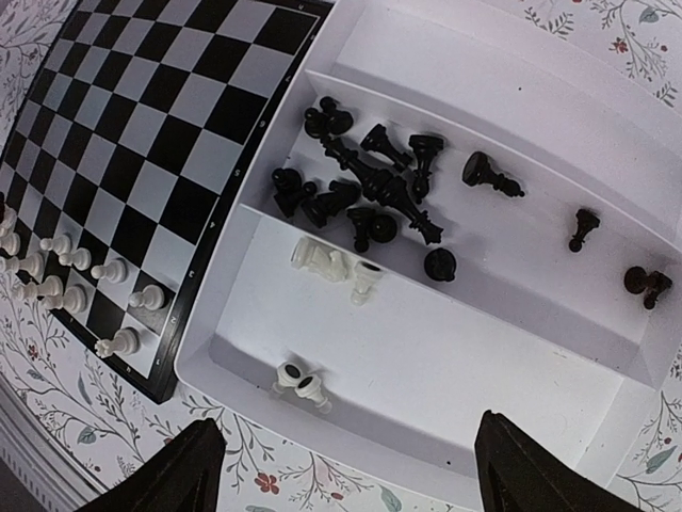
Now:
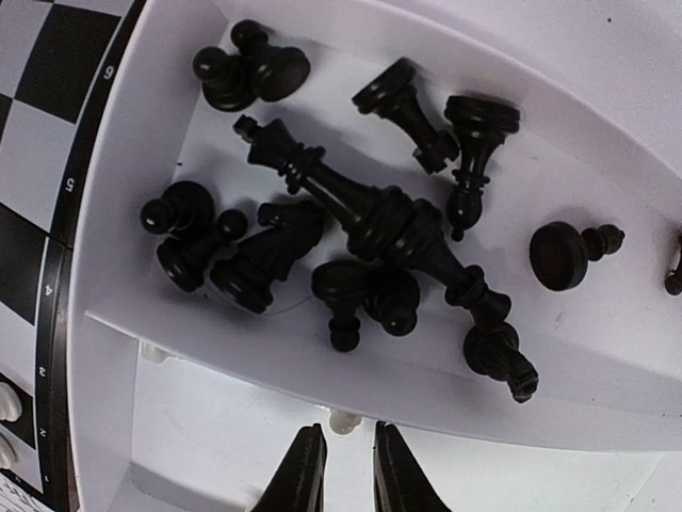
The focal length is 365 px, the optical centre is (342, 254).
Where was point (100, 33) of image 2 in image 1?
[257, 104]
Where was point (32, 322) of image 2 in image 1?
[195, 243]
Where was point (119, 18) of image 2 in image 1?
[267, 99]
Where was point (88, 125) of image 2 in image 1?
[251, 146]
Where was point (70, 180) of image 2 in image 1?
[237, 170]
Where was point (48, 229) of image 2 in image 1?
[220, 193]
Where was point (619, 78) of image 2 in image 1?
[527, 124]
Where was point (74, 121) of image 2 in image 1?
[242, 144]
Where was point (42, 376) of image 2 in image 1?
[189, 277]
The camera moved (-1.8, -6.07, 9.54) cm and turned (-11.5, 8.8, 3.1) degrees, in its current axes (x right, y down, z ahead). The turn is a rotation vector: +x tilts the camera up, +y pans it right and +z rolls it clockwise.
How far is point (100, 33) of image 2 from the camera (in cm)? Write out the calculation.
Match in image 1: (257, 104)
Lens distortion: too large to triangulate
Depth ≈ 7.1 cm
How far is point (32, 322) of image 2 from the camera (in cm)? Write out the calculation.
Match in image 1: (195, 243)
Lens distortion: too large to triangulate
Depth ≈ 8.5 cm
